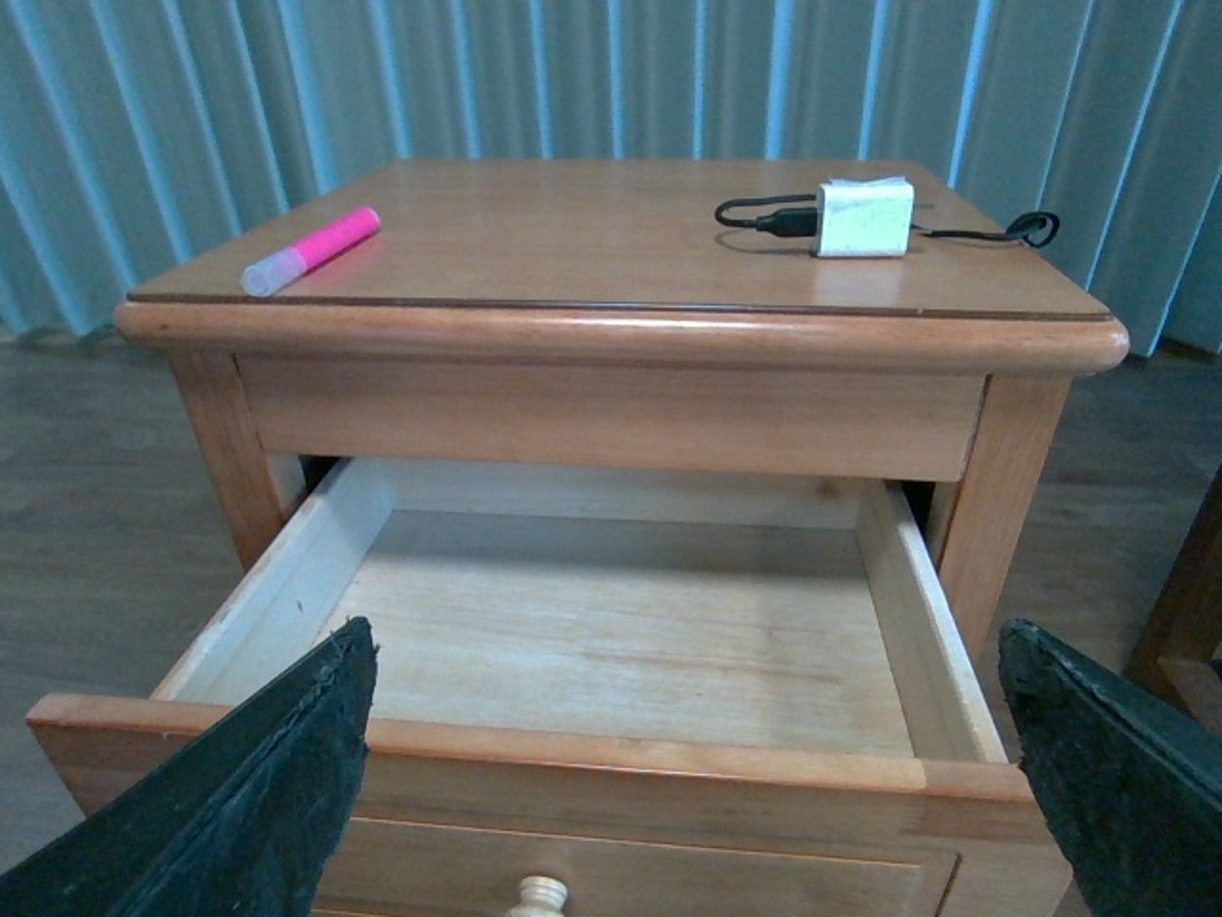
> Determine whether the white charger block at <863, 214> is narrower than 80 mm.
yes
